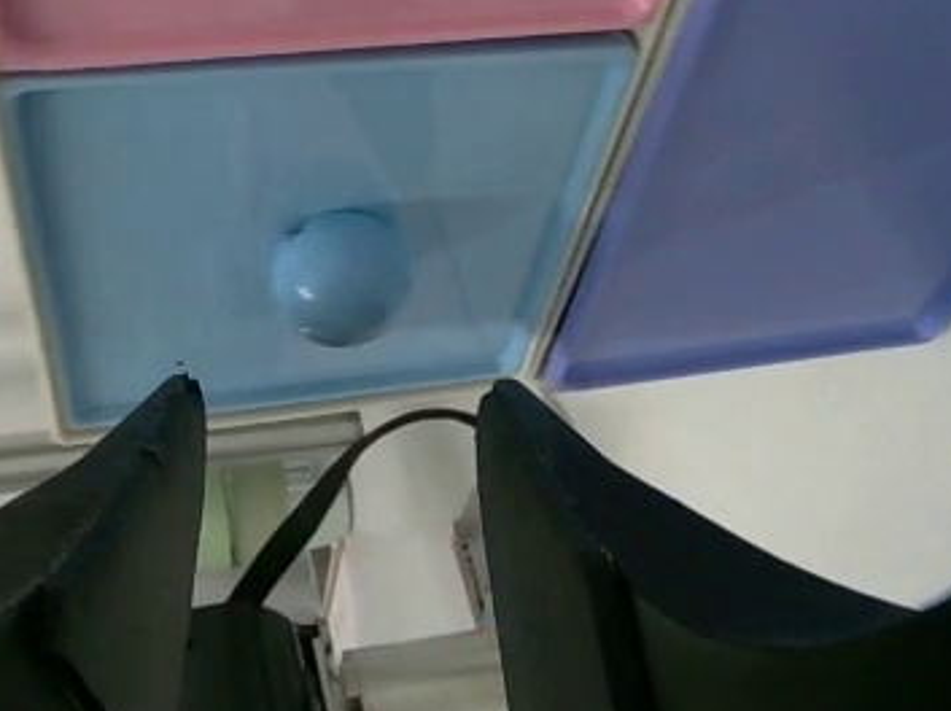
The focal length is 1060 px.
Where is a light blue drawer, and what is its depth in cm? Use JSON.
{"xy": [297, 230], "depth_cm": 14.1}
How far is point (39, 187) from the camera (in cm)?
12.6
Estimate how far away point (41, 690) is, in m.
0.07
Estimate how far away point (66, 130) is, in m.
0.12
